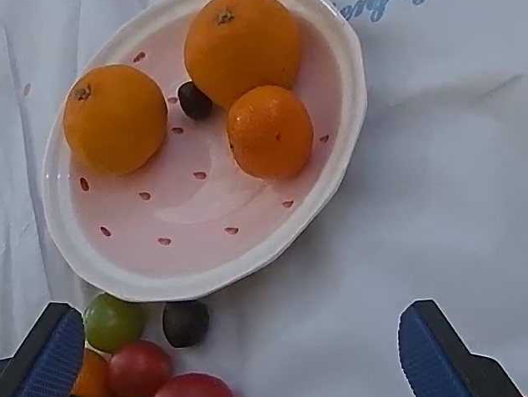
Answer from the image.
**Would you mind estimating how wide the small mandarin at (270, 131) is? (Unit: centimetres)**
A gripper closing on the small mandarin at (270, 131) needs an opening of about 4.0 cm.

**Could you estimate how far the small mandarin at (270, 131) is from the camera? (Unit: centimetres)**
The z-distance from the camera to the small mandarin at (270, 131) is 23.0 cm.

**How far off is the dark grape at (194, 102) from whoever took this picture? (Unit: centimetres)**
The camera is separated from the dark grape at (194, 102) by 28.6 cm.

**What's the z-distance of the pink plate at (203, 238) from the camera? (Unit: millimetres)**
The pink plate at (203, 238) sits 262 mm from the camera.

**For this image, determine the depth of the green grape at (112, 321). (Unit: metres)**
The camera sees the green grape at (112, 321) at a depth of 0.244 m.

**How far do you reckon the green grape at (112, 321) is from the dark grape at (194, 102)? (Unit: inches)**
The dark grape at (194, 102) lies at a distance from the green grape at (112, 321) of about 5.0 in.

